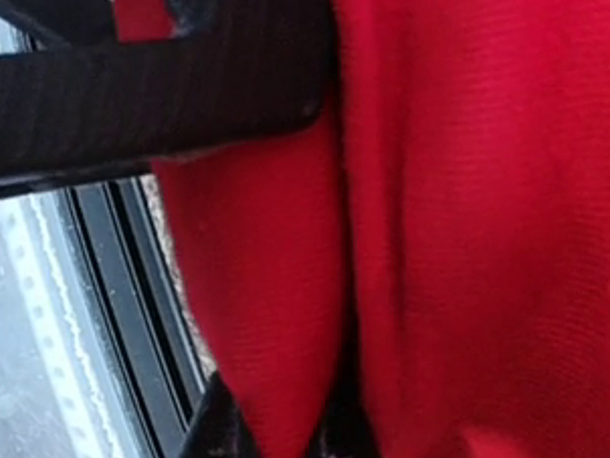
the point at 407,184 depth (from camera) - 0.07 meters
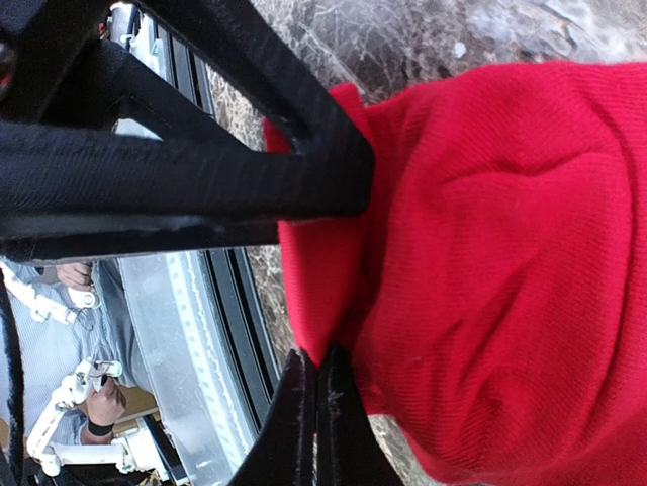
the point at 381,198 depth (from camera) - 0.07 meters
